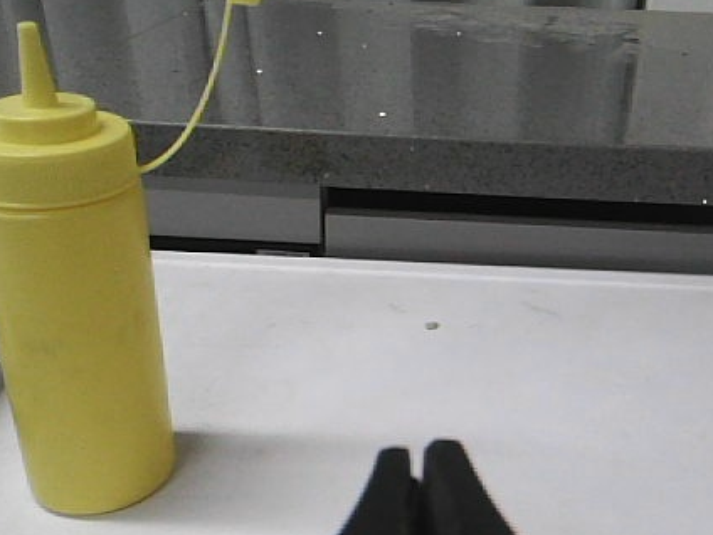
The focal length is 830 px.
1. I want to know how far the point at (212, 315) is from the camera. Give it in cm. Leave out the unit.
52.7
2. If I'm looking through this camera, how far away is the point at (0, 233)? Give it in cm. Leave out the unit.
31.2
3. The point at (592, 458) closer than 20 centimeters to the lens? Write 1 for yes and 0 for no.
0
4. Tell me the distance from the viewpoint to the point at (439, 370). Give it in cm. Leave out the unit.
46.8
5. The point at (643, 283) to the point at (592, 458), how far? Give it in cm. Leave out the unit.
20.6
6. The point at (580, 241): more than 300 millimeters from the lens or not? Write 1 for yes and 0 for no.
1
